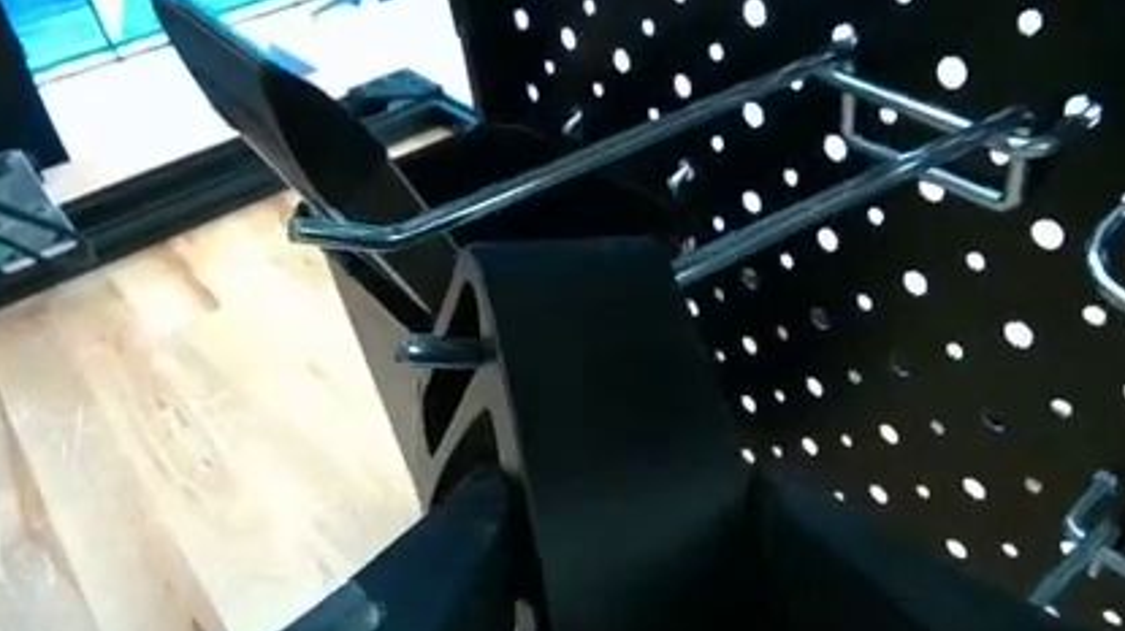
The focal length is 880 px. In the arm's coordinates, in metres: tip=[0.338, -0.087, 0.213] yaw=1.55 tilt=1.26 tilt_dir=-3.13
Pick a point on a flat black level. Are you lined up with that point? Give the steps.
Flat black level: pixel (595, 488)
Spot straight below the gripper: (642, 504)
Error right in the image ≈ -0.006 m
Error up in the image ≈ -0.007 m
Image right, in the arm's axes = (cos(yaw), sin(yaw)) = (cos(1.55), sin(1.55)) = (0.021, 1.000)
Image up, in the arm's axes = (-sin(yaw), cos(yaw)) = (-1.000, 0.021)
Move = error right × image right + error up × image up = -0.006 × (0.021, 1.000) + (-0.007) × (-1.000, 0.021) = (0.007, -0.006) m
Goal = tip + move = (0.338, -0.087) + (0.007, -0.006) = (0.345, -0.093) m
Distance to move = √(0.007² + (-0.006)²) = 0.009 m
Lined up (within 0.02 m)? 0.009 < 0.02, so yes
